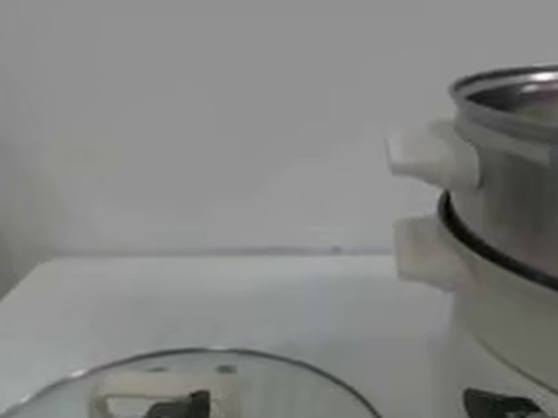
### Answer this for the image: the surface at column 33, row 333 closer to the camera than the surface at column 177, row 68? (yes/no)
yes

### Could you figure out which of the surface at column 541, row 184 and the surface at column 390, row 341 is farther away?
the surface at column 390, row 341

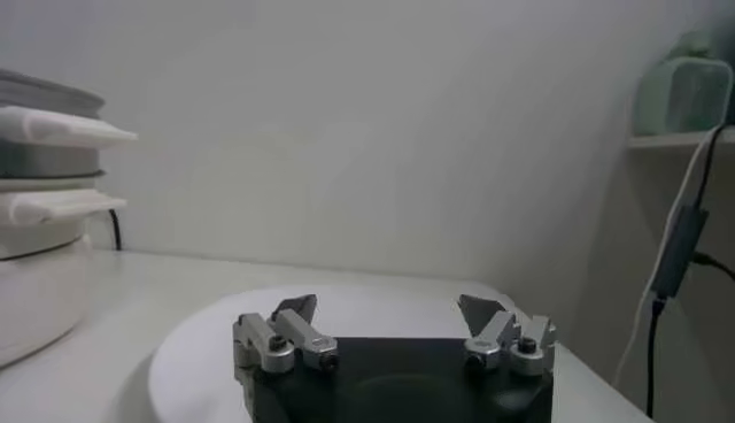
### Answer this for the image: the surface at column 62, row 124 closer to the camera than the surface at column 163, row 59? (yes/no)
yes

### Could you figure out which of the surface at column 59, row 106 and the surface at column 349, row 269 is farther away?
the surface at column 349, row 269

